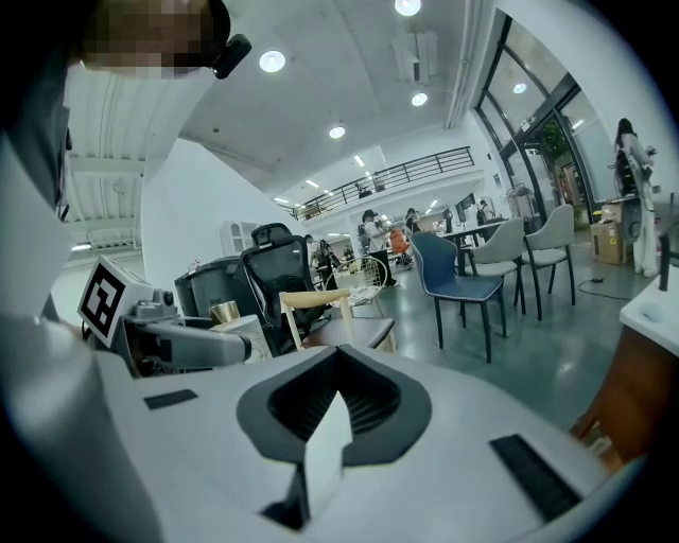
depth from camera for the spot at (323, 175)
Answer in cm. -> 638.0
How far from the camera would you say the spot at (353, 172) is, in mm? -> 6161
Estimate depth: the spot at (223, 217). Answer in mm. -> 2521
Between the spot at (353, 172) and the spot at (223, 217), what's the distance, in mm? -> 5524
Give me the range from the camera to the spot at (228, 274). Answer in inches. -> 49.1
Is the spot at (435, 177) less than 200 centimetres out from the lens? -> no
